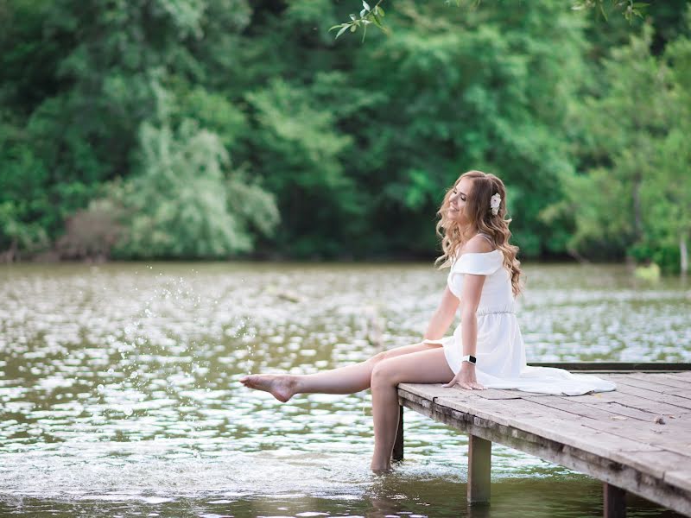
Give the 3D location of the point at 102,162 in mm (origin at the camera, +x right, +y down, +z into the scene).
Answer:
(-9400, -3723, 45104)

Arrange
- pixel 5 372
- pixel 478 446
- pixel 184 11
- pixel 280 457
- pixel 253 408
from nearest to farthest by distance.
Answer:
1. pixel 478 446
2. pixel 280 457
3. pixel 253 408
4. pixel 5 372
5. pixel 184 11

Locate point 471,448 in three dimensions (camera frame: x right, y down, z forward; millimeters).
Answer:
(672, 1014, 6238)

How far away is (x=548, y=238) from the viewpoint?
4787 centimetres

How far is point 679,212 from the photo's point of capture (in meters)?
34.1

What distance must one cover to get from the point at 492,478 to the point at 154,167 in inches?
1421

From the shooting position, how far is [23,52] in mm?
46389

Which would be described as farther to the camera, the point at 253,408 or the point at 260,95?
the point at 260,95

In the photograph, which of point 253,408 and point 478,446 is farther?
point 253,408

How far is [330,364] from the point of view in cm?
1288

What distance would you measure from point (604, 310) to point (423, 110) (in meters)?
29.1

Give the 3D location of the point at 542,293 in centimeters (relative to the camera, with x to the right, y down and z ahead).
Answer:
(435, 75, 2568)

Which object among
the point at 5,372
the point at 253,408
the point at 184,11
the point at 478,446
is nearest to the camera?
the point at 478,446

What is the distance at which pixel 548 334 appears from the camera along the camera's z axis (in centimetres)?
1634

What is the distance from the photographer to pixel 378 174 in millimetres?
51155

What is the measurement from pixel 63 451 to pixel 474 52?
1613 inches

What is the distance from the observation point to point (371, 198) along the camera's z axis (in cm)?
5009

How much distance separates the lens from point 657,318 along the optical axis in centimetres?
1864

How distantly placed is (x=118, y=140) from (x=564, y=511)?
40058 millimetres

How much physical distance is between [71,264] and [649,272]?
19.5 meters

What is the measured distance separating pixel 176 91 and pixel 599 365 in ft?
133

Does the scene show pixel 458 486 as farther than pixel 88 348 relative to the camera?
No

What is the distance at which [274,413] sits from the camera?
9782 mm
